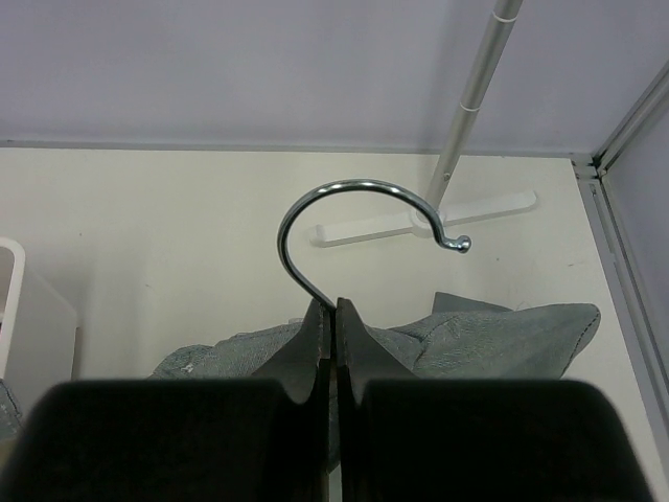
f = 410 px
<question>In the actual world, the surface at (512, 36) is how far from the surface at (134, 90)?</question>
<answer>23.1 inches</answer>
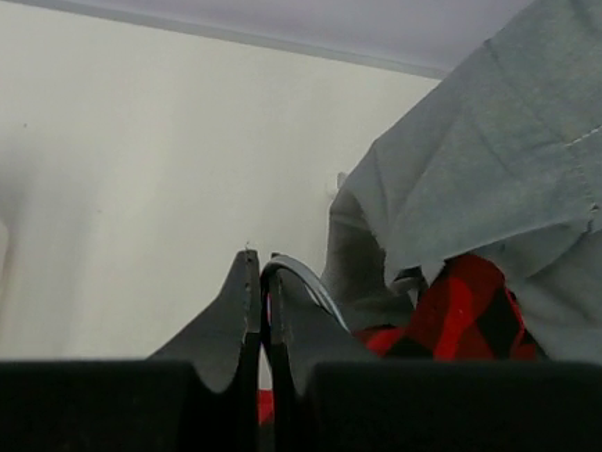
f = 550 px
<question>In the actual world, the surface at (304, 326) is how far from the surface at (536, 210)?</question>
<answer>5.0 inches</answer>
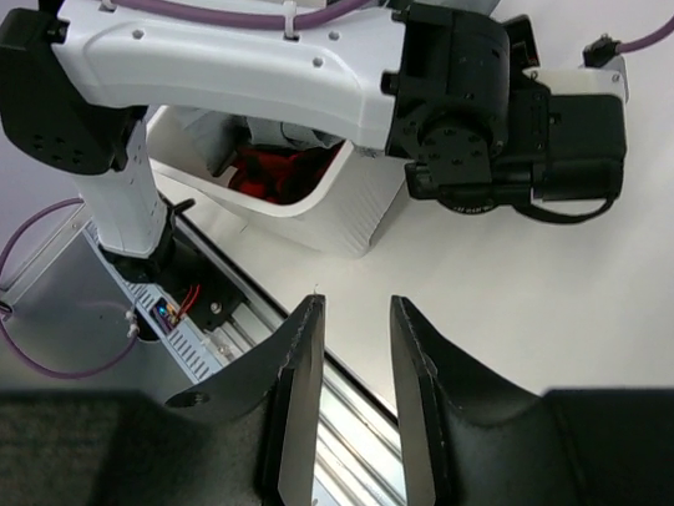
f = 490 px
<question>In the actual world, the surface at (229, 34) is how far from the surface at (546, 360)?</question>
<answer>15.2 inches</answer>
